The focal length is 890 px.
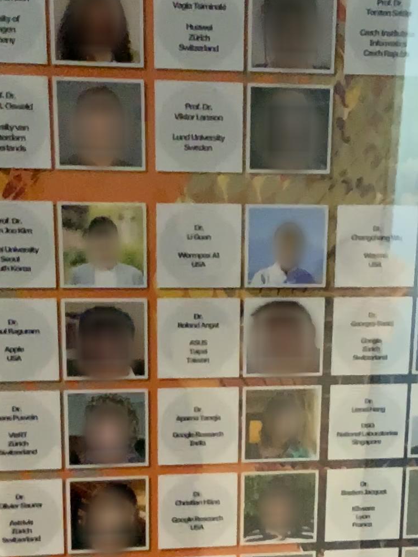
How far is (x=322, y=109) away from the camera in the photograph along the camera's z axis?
0.73 metres

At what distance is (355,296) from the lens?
2.51 feet

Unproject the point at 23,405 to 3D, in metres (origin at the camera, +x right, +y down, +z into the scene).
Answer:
(-0.16, 0.11, 0.76)

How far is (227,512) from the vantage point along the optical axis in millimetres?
792

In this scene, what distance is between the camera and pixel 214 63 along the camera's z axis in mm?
719

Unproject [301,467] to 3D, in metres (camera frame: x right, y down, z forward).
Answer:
(0.08, 0.17, 0.79)

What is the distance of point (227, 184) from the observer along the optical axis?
740 mm

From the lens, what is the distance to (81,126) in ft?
2.37

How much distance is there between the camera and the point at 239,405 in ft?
2.54

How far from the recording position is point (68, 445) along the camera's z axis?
2.53 feet

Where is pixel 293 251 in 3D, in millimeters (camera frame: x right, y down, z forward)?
(72, -23, 753)

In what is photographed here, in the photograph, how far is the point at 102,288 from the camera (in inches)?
29.4
